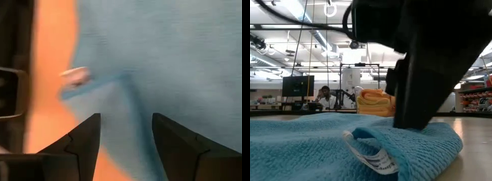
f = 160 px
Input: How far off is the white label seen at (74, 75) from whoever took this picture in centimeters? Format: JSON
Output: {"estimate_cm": 14.4}
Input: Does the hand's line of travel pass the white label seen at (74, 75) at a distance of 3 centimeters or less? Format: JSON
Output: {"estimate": false}
